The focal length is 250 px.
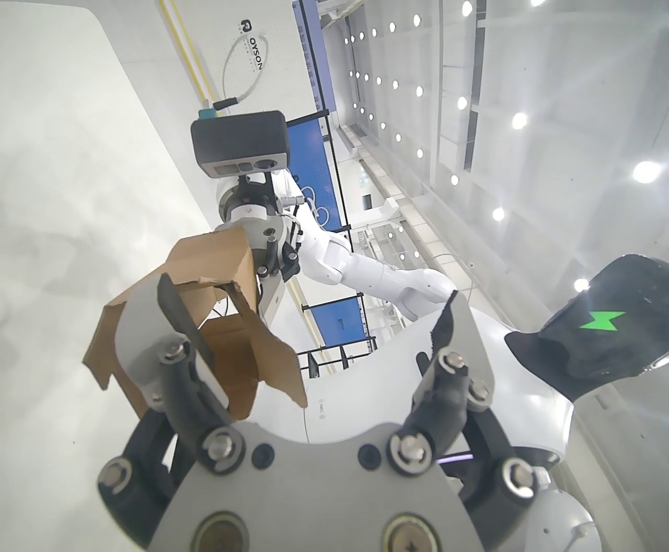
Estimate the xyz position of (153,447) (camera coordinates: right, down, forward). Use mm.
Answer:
(-47, 47, 67)

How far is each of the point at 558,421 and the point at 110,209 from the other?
2.565ft

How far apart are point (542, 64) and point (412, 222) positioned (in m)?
3.565

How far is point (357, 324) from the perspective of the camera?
170.58 inches

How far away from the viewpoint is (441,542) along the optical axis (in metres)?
0.043

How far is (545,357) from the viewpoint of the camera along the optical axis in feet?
1.349

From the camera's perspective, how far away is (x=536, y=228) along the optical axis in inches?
140.02

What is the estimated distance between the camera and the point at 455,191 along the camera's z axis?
4.966 meters

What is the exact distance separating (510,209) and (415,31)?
382.7 cm

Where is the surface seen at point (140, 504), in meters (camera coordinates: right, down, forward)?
(-0.044, 0.055, 0.056)

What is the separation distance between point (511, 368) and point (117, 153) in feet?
2.489

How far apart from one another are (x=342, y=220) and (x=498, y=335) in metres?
3.658

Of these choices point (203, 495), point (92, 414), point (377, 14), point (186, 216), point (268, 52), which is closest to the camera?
point (203, 495)

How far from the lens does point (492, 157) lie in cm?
398.7

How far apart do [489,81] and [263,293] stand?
5259mm

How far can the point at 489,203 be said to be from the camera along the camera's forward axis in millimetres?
4338

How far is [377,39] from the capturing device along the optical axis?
17.686 ft

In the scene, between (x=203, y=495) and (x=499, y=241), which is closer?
(x=203, y=495)

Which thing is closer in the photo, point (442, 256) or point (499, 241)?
point (499, 241)

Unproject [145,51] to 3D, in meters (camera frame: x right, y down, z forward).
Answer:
(-1.188, -1.566, 1.559)

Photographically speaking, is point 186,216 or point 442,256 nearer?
point 186,216

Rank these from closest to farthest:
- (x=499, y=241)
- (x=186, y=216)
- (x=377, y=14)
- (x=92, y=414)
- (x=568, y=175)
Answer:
(x=92, y=414), (x=186, y=216), (x=568, y=175), (x=499, y=241), (x=377, y=14)

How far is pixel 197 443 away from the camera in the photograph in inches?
2.44
